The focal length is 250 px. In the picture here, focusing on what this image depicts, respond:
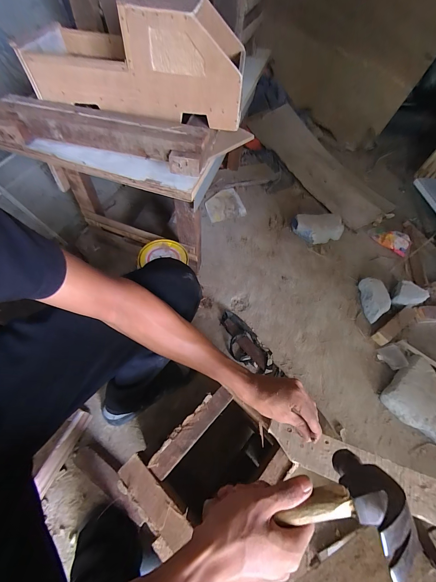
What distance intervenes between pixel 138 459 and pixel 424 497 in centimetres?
43.7

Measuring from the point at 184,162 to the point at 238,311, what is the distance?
0.54 m

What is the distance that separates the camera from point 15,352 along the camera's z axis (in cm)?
35.9

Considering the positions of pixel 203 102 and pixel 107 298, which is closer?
pixel 107 298

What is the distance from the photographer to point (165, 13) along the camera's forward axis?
0.37 metres

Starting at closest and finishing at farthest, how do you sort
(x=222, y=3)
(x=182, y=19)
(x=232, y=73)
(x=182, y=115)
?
(x=182, y=19) < (x=232, y=73) < (x=182, y=115) < (x=222, y=3)

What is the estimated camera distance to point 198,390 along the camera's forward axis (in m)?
0.72

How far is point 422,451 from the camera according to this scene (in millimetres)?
705

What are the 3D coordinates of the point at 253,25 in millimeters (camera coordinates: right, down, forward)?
(97, -718, 681)

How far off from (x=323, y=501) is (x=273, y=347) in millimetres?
583

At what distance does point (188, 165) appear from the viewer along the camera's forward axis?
0.45 meters

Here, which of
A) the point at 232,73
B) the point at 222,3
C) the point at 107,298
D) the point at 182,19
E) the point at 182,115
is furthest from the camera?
the point at 222,3

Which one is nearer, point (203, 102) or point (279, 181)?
point (203, 102)

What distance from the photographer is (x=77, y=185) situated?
2.435 ft

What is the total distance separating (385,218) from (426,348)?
24.20 inches

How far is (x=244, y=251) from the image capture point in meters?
1.01

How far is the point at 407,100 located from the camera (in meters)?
1.27

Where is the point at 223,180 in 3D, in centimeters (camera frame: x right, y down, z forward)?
(2.9, -51.8, 118.8)

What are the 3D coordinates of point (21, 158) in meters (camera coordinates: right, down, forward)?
(-0.624, -0.421, 0.799)

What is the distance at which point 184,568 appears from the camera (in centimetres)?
20.4

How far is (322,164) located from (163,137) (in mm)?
1072

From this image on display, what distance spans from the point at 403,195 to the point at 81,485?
5.415ft

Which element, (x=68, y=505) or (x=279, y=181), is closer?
(x=68, y=505)
